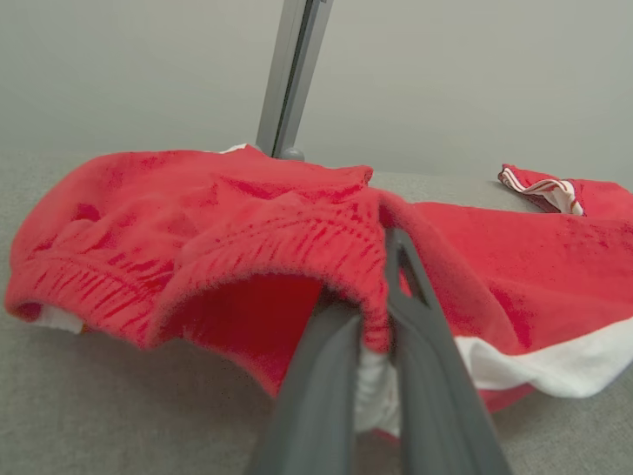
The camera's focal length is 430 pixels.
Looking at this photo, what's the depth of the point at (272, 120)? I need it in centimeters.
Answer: 67.2 centimeters
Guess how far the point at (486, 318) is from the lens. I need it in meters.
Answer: 0.165 meters
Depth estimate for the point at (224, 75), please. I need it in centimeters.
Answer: 60.5 centimeters
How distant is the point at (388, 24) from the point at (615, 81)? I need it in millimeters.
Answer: 568 millimeters
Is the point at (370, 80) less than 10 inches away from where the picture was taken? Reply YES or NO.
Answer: NO
